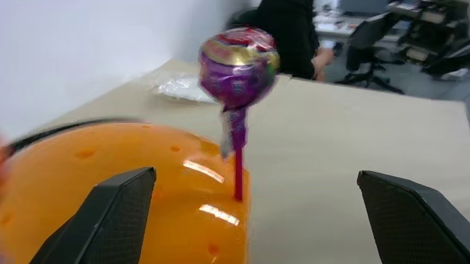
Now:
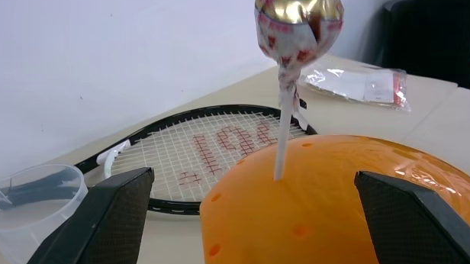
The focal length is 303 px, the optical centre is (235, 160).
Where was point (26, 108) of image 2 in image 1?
out of view
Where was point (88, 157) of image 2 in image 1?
out of view
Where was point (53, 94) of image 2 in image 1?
out of view
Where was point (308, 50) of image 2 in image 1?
moved
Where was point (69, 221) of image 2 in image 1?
on the gripper
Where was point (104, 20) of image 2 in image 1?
out of view
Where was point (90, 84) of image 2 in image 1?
out of view
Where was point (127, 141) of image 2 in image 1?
out of view
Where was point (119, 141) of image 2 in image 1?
out of view
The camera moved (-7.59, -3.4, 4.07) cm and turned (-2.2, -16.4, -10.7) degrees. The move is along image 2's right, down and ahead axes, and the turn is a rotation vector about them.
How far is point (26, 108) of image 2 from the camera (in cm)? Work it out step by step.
Match in image 1: out of view, so can't triangulate
Estimated depth ≈ 40.7 cm
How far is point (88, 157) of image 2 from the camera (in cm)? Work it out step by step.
Match in image 1: out of view, so can't triangulate
Estimated depth ≈ 45.1 cm
